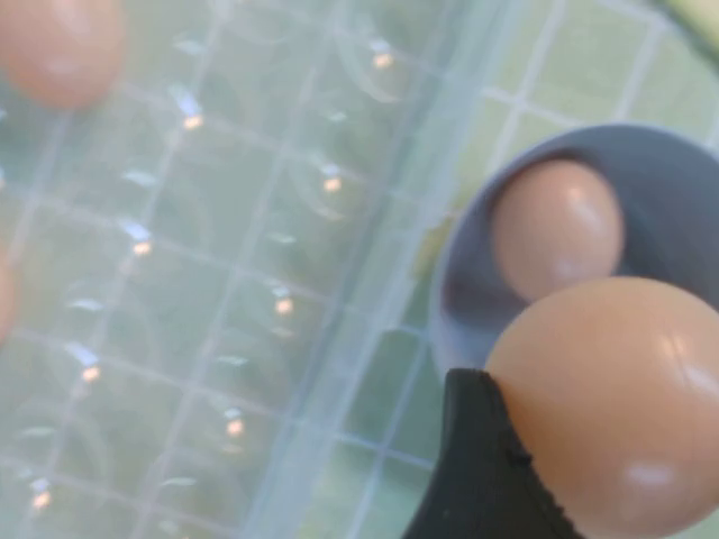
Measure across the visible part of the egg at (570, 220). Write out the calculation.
Real size ≈ 4.5 cm
Edges: (492, 247), (618, 204)
Size in pixels = √((618 − 492)² + (247 − 204)²) = 133 px
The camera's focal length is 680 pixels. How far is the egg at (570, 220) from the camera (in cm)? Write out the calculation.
Distance = focal length × real size ÷ size in pixels = 680 × 4.5 ÷ 133 = 23.0 cm
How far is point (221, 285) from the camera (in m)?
0.259
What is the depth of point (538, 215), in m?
0.231
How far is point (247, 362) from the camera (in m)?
0.263
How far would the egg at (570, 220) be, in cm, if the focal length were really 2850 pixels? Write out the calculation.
Distance = focal length × real size ÷ size in pixels = 2850 × 4.5 ÷ 133 = 96.4 cm
